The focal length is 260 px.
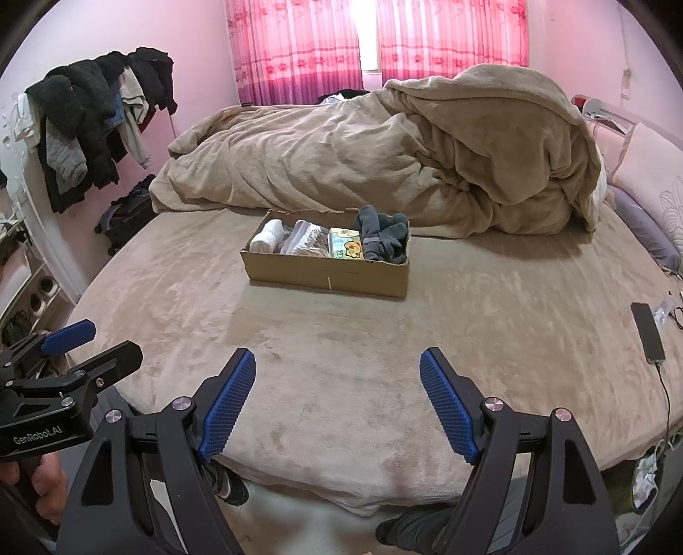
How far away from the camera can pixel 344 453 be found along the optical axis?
0.244 meters

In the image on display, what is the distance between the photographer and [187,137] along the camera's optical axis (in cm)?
64.1

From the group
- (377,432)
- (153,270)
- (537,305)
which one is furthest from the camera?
(153,270)

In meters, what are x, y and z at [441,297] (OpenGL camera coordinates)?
(0.159, -0.027, -0.383)

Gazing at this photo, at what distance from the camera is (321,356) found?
32.4cm

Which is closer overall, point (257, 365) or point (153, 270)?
point (257, 365)

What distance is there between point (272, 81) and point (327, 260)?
2.864m

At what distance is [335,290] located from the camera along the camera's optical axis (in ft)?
1.321

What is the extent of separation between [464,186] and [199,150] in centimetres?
70.6

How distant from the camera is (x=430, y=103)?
0.382m

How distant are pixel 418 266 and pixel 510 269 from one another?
18.6 centimetres

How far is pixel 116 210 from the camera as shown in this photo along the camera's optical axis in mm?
1193

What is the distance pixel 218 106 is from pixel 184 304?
8.750 feet

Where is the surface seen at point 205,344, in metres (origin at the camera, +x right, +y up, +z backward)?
(-0.193, -0.094, -0.342)

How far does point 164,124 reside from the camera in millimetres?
1411

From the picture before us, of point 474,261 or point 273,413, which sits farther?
point 474,261

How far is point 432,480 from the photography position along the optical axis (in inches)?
8.36

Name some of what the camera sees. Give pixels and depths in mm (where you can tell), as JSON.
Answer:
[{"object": "white roll", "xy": [267, 236], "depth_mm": 397}, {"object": "printed carton", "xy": [345, 249], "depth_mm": 375}, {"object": "cardboard box", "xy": [326, 268], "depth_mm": 371}, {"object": "bed", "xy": [341, 363], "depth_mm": 315}, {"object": "clear packet", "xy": [304, 239]}, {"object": "heaped duvet", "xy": [384, 157], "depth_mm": 443}]
